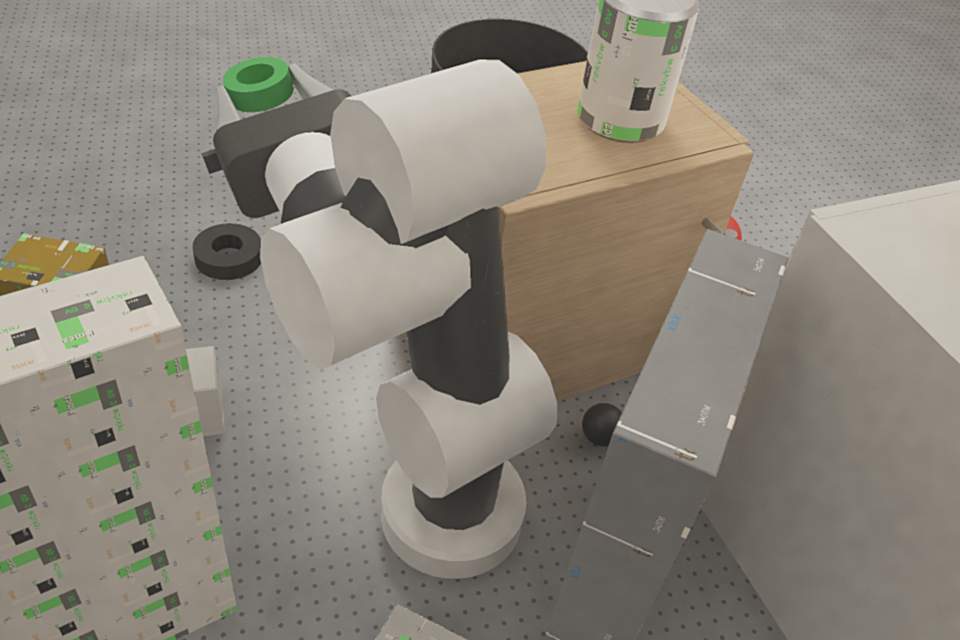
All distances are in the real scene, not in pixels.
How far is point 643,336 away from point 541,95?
245 mm

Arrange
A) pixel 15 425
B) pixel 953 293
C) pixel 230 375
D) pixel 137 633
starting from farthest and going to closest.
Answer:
pixel 230 375 → pixel 137 633 → pixel 953 293 → pixel 15 425

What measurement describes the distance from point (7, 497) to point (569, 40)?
0.883 meters

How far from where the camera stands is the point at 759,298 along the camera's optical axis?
0.549 metres

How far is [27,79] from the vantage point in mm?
1140

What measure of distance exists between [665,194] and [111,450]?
1.462 ft

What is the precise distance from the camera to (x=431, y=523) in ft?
2.277

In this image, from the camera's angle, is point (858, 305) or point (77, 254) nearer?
point (858, 305)

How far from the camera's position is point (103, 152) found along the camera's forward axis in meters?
1.047

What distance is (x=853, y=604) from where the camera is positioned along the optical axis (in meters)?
0.612

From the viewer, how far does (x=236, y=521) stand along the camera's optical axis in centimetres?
71.7

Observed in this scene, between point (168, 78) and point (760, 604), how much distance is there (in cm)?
96.7

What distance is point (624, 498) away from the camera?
1.610ft

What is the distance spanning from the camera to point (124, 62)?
3.914ft

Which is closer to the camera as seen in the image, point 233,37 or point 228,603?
point 228,603

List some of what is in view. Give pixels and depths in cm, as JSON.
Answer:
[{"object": "can", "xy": [634, 66], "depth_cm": 65.7}, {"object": "ball", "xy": [600, 423], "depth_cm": 78.4}]

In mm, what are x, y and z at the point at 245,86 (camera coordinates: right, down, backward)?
(-188, -187, -706)

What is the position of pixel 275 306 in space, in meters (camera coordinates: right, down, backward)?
(-0.131, -0.009, -0.564)
